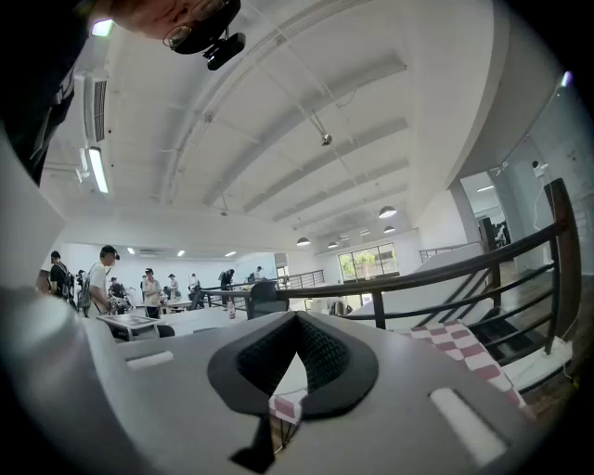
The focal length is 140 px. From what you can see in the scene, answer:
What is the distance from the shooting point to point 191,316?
129.1cm

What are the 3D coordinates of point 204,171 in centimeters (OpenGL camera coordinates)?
(-207.3, 153.2, -261.2)

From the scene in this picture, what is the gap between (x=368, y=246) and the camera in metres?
5.221

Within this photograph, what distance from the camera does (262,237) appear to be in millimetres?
4815

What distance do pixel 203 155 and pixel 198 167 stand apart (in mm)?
357

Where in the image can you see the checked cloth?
[464,340]

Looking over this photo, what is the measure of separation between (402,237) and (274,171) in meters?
4.990

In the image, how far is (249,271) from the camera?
519.2 centimetres

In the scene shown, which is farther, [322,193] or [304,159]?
[322,193]

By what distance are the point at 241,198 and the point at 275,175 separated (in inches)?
48.22

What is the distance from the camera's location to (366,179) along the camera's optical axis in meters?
3.671

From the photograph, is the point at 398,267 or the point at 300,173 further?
the point at 398,267

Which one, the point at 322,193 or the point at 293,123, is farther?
the point at 322,193

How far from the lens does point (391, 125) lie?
2.231m

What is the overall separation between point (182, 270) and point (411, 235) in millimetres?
8533

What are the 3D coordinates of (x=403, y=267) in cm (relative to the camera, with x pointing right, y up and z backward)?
(391.2, -103.6, -443.4)

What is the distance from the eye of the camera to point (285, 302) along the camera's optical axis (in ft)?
3.353

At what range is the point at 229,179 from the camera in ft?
9.707
